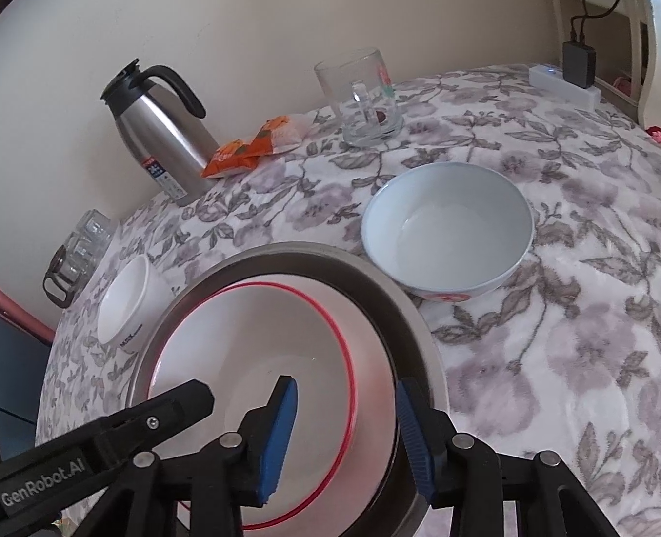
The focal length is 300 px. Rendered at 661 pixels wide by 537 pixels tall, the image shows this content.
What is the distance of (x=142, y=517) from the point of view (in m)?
0.040

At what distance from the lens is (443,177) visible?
21.3cm

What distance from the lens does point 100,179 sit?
0.571 m

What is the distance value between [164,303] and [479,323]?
317mm

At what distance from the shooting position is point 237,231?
35.8 cm

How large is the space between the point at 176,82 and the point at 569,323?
1.710 ft

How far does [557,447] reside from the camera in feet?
0.376

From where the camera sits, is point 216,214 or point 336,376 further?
point 216,214

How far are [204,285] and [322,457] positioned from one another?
15.5 cm

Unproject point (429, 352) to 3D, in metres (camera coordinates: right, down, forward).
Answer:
(0.047, 0.039, 0.131)

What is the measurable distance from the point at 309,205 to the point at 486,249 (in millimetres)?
200

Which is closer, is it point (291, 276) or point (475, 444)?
point (475, 444)

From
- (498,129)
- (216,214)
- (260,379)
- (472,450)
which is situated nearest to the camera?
(472,450)

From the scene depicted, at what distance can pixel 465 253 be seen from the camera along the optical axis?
0.195m

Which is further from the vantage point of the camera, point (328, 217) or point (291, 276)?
point (328, 217)

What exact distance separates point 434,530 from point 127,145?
60.7 cm

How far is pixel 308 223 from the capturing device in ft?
1.018

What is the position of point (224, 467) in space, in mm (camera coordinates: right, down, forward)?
(-28, 50, 61)

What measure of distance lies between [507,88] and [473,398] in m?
0.444

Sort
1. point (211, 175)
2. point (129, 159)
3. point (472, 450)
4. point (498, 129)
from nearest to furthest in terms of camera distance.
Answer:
point (472, 450) → point (498, 129) → point (211, 175) → point (129, 159)

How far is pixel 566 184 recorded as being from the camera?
21.1cm

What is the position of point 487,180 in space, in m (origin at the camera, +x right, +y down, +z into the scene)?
(0.113, -0.067, 0.192)

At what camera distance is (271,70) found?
45.5 centimetres
